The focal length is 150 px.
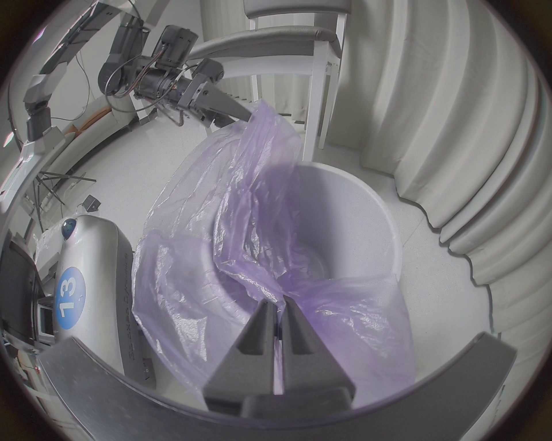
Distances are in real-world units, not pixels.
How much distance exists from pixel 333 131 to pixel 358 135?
127 mm

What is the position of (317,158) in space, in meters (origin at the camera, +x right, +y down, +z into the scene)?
(0.190, -0.288, 0.635)

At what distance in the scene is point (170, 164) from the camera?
0.67 m

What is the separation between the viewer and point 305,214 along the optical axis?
0.965 ft

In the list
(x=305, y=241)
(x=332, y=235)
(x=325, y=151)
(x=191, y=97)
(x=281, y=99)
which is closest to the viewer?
(x=191, y=97)

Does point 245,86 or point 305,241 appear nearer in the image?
point 305,241

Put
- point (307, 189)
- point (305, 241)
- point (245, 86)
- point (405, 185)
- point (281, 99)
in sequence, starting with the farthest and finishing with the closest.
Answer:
point (245, 86) → point (281, 99) → point (405, 185) → point (305, 241) → point (307, 189)

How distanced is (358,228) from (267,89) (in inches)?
46.09

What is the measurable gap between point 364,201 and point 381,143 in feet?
1.59

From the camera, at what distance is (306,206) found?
0.28m

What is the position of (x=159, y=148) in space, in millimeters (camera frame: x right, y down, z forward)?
(-820, -514, 813)

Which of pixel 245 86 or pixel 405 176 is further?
pixel 245 86

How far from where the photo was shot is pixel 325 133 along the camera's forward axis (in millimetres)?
608

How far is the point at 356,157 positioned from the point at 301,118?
0.44 metres

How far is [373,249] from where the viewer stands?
173 millimetres

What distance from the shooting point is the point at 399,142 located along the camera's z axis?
428 mm

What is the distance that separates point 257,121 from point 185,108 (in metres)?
0.09

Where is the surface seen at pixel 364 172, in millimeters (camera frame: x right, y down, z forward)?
(389, -215, 576)

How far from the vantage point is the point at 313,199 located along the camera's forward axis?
0.26 metres

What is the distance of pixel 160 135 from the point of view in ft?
3.21

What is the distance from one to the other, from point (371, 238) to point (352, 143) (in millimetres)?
670

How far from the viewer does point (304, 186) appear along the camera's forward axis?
0.810 feet

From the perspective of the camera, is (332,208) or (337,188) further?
(332,208)
